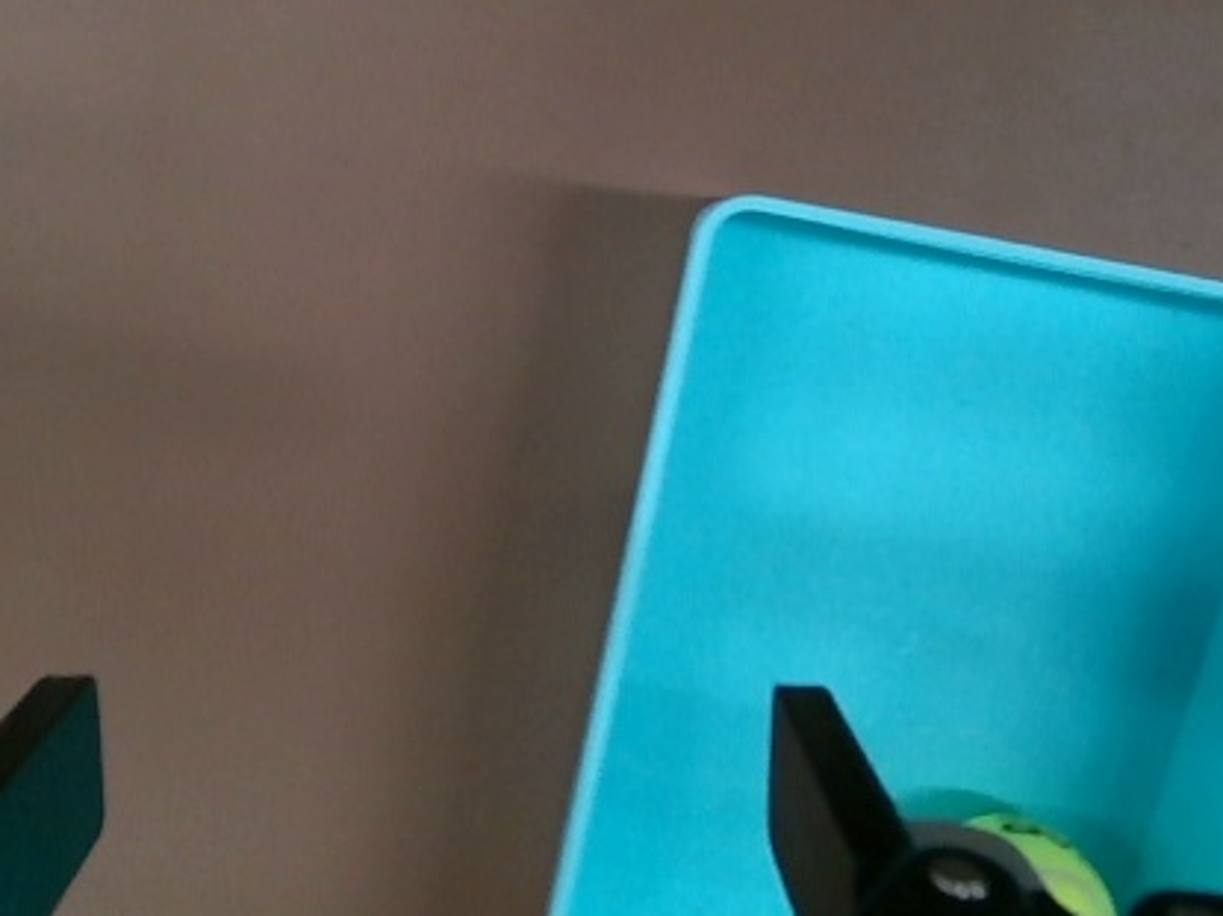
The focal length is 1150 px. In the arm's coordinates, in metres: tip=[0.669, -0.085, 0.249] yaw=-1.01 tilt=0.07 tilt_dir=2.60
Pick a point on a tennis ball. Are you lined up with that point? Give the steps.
Tennis ball: at (1065, 864)
Spot straight below the gripper: (527, 364)
Gap right in the image ≈ 0.192 m
Gap up in the image ≈ -0.178 m
Image right, in the arm's axes = (cos(yaw), sin(yaw)) = (cos(-1.01), sin(-1.01)) = (0.532, -0.847)
Image up, in the arm's axes = (-sin(yaw), cos(yaw)) = (0.847, 0.532)
Move = gap right × image right + gap up × image up = 0.192 × (0.532, -0.847) + (-0.178) × (0.847, 0.532) = (-0.049, -0.257) m
Target = tip + move = (0.669, -0.085) + (-0.049, -0.257) = (0.620, -0.342) m
Length of the move = √((-0.049)² + (-0.257)²) = 0.262 m
Lined up (within 0.02 m)? 0.262 ≥ 0.02, so no
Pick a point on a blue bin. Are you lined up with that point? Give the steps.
Blue bin: at (1097, 528)
Spot straight below the gripper: (527, 364)
Gap right in the image ≈ 0.203 m
Gap up in the image ≈ -0.060 m
Image right, in the arm's axes = (cos(yaw), sin(yaw)) = (cos(-1.01), sin(-1.01)) = (0.532, -0.847)
Image up, in the arm's axes = (-sin(yaw), cos(yaw)) = (0.847, 0.532)
Move = gap right × image right + gap up × image up = 0.203 × (0.532, -0.847) + (-0.060) × (0.847, 0.532) = (0.057, -0.204) m
Target = tip + move = (0.669, -0.085) + (0.057, -0.204) = (0.726, -0.289) m
Length of the move = √(0.057² + (-0.204)²) = 0.212 m
Lined up (within 0.02 m)? 0.212 ≥ 0.02, so no
